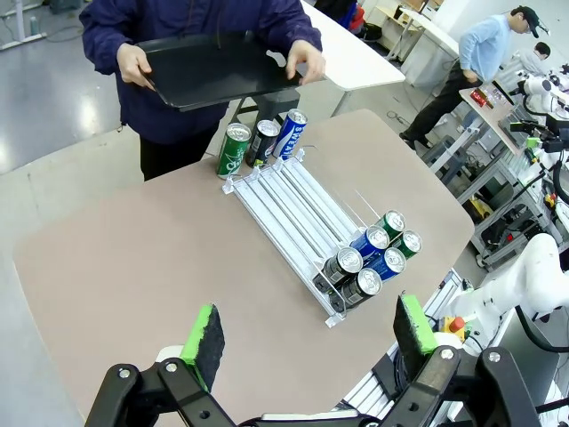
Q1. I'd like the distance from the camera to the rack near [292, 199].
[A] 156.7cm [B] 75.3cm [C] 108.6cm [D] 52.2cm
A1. B

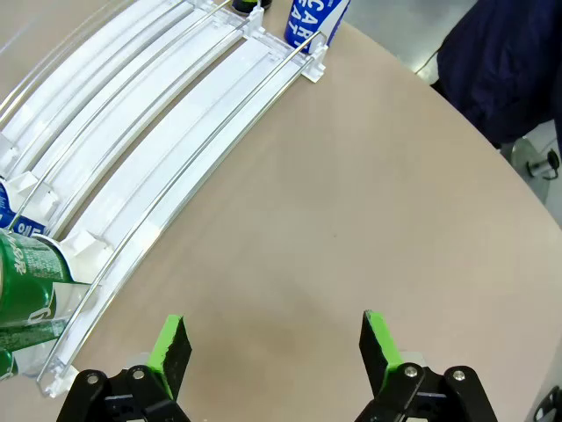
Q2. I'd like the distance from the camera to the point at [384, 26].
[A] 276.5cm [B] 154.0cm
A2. B

